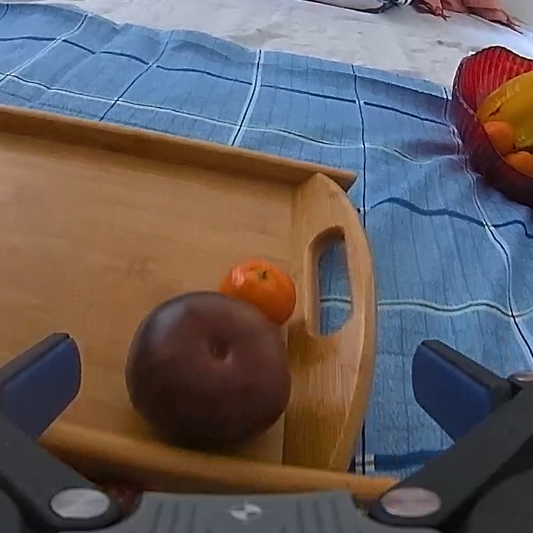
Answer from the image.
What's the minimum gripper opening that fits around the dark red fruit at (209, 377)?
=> roughly 6.2 cm
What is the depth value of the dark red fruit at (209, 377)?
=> roughly 19.3 cm
